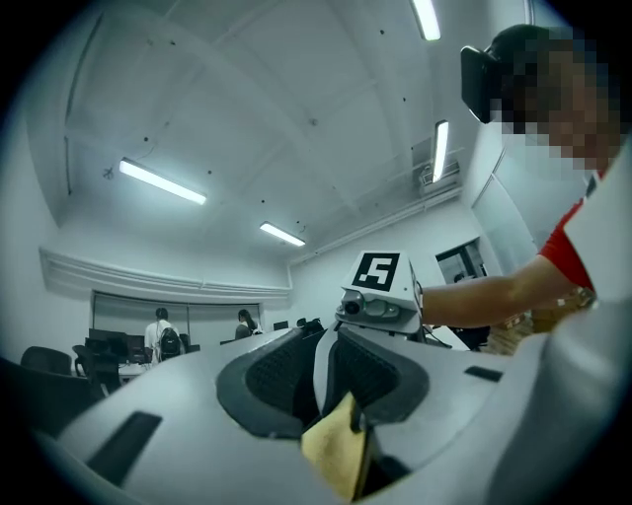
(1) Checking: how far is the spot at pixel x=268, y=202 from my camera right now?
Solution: Close to 2.78 meters.
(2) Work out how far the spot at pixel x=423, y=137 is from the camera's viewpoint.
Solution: Looks like 2.01 meters.
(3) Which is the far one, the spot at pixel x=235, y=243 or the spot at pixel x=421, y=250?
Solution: That's the spot at pixel x=235, y=243.
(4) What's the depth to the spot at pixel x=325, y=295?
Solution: Close to 3.84 meters.
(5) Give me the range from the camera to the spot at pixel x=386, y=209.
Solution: It's roughly 3.45 meters from the lens.
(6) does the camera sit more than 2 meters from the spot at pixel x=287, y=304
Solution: yes
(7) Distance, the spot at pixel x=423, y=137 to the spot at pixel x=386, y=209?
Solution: The distance is about 1.81 meters.
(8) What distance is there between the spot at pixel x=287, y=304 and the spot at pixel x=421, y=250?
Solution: 3.88 meters
